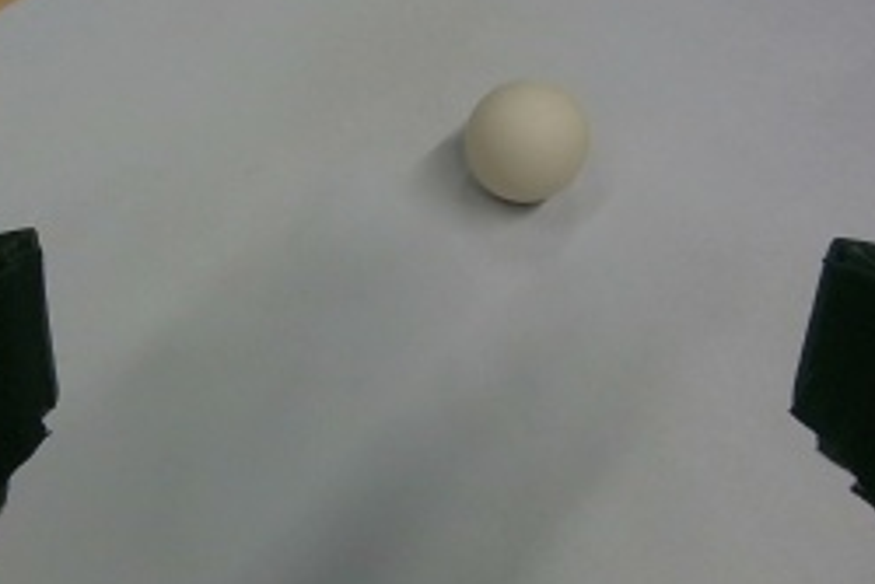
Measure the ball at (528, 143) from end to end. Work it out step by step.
True size ≈ 4.0 cm
Edge pixels: (463, 143), (589, 143)
Apparent size = 589 − 463 = 126 px
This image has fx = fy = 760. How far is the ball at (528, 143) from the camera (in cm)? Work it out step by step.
Depth = focal length × true size ÷ apparent size = 760 × 4.0 ÷ 126 = 24.1 cm
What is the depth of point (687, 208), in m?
0.260
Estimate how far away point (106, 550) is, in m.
0.206
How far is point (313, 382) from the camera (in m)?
0.230
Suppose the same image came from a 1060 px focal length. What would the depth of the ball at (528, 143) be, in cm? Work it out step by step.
Depth = focal length × true size ÷ apparent size = 1060 × 4.0 ÷ 126 = 33.7 cm
